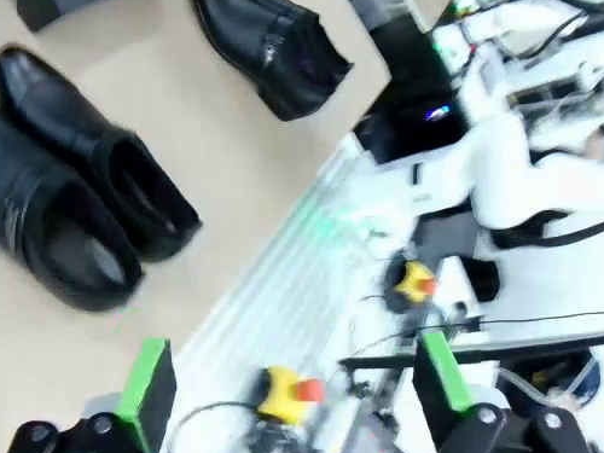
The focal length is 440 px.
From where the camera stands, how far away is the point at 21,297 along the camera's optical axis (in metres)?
0.34

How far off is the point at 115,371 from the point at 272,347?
38.5cm

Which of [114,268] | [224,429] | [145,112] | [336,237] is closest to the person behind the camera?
[114,268]

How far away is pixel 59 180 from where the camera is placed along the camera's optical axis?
294 millimetres

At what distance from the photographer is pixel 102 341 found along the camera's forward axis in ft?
1.30

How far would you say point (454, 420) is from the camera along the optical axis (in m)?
0.10

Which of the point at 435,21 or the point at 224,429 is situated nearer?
the point at 224,429

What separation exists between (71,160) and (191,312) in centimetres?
22.6

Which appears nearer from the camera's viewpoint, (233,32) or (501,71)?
(233,32)

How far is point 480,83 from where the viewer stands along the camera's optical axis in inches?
83.19

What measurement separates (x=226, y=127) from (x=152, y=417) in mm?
503

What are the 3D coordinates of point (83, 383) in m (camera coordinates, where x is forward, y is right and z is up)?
(0.372, -0.212, -0.154)

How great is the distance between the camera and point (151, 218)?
375 millimetres

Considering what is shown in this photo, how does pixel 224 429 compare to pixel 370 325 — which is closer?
pixel 224 429

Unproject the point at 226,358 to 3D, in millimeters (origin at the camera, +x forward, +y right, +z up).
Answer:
(675, -121, -211)

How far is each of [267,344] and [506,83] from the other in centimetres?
271.4

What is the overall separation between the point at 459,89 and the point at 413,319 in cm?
124.2

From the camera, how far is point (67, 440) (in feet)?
0.29

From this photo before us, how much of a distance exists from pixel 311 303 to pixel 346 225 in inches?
8.33

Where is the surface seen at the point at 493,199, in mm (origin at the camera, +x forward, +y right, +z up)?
(764, 357, 49)

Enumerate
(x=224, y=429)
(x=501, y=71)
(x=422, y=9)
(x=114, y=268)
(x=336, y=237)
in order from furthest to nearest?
(x=501, y=71)
(x=422, y=9)
(x=336, y=237)
(x=224, y=429)
(x=114, y=268)

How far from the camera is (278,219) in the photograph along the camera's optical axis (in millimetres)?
619

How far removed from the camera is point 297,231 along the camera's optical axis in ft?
2.81
